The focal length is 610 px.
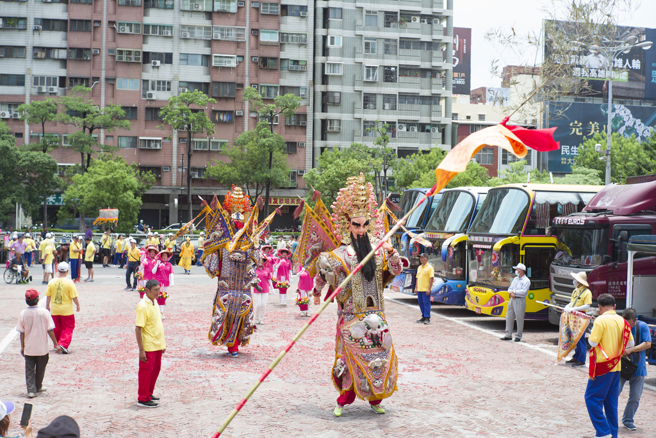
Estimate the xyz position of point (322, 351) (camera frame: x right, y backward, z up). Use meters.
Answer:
(-0.10, -11.38, -2.45)

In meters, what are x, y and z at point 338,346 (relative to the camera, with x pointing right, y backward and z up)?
(0.13, -7.66, -1.59)

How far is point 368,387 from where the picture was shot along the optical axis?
735 cm

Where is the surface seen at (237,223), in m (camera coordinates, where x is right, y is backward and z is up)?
(-1.60, -10.94, -0.07)

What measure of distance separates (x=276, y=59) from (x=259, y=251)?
42.4 metres

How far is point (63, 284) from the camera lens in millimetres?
10531

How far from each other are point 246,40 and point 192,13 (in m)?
4.84

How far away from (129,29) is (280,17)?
40.0 feet

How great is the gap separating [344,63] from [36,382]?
153 feet

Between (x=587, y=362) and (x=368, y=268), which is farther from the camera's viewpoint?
(x=587, y=362)

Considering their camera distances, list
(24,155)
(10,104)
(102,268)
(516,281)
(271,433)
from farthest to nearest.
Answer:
(10,104) > (24,155) > (102,268) > (516,281) > (271,433)

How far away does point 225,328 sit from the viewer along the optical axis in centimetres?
1056

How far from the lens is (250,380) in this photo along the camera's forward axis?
29.9 feet

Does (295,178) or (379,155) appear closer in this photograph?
(379,155)

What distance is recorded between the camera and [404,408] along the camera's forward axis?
25.7 feet

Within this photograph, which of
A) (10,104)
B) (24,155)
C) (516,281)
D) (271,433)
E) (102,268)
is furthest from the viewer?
(10,104)

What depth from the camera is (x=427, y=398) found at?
27.4 ft

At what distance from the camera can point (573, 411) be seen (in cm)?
792

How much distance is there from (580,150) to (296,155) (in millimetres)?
23014

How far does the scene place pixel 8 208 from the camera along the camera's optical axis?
36.6 metres

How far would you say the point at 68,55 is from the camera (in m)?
49.3

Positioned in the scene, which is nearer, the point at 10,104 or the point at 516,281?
the point at 516,281

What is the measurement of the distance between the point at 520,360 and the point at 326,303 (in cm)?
745
